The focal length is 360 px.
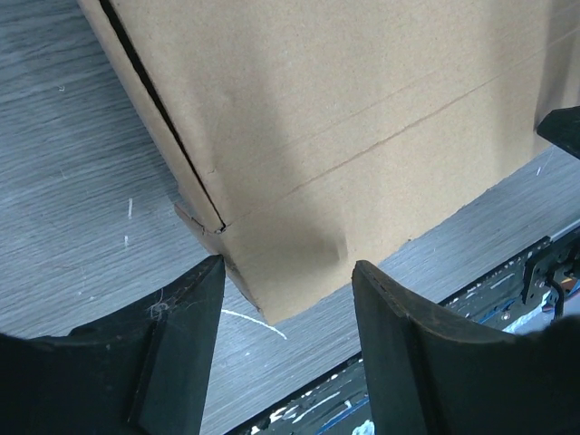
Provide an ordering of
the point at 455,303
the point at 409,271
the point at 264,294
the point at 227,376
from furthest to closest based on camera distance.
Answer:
the point at 455,303 → the point at 409,271 → the point at 227,376 → the point at 264,294

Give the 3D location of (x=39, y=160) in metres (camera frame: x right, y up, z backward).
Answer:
(-0.105, 0.024, -0.147)

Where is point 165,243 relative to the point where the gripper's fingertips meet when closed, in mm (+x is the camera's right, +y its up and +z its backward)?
(-64, 4, -38)

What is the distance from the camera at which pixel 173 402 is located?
8.6 centimetres

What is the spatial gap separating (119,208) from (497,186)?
304 mm

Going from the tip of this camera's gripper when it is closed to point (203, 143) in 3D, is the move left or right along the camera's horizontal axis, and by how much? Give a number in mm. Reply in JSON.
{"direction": "left", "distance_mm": 25}

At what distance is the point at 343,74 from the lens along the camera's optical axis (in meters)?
0.125

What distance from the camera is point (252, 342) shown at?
24.7 centimetres

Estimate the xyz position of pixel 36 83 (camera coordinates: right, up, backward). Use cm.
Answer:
(-9.8, 5.3, -13.6)

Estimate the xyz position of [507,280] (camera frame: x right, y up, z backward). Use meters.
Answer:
(0.246, -0.069, -0.397)

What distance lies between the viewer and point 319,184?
0.136 m

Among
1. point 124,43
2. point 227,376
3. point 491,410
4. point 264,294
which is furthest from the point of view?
point 227,376

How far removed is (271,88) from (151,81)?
0.036 meters

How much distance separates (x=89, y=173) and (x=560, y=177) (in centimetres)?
42.1

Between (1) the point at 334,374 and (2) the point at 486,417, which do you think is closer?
(2) the point at 486,417

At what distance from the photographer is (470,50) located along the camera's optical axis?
0.148m

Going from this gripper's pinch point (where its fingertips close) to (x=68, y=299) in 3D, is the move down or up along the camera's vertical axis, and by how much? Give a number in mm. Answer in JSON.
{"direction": "down", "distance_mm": 23}

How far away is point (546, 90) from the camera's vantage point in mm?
183

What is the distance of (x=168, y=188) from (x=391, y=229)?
11.0 centimetres

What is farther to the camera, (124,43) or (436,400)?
(124,43)

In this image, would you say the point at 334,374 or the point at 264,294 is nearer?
the point at 264,294

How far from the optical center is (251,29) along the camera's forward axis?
105 mm

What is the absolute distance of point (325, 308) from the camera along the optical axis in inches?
10.60

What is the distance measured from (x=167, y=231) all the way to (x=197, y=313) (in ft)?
0.295

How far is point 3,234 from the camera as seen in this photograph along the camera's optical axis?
0.495 feet

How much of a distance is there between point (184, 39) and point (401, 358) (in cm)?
10.0

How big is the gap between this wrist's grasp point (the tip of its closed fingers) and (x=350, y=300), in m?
0.147
